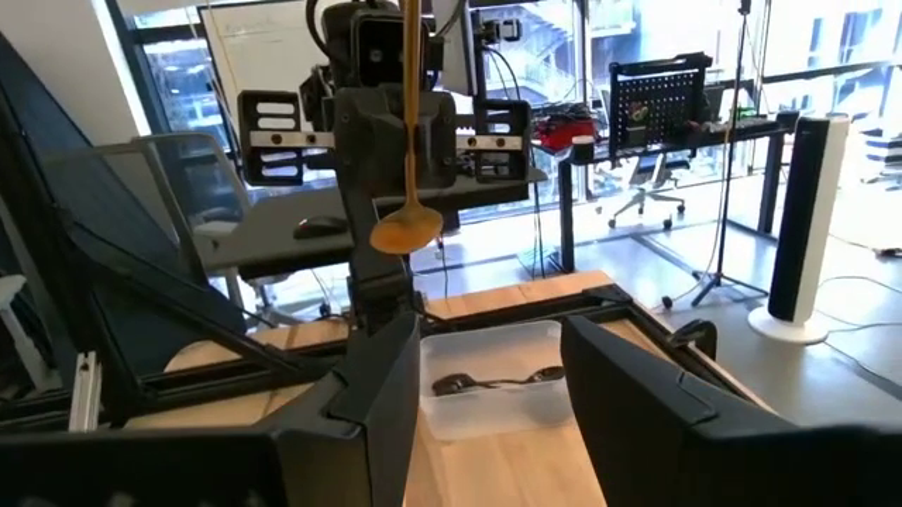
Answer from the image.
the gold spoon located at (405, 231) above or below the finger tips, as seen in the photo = Above.
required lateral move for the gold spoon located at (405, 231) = Left.
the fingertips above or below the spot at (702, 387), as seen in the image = Above.
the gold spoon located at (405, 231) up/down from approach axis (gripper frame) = 23 mm down.
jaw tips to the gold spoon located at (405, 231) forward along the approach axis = 147 mm.
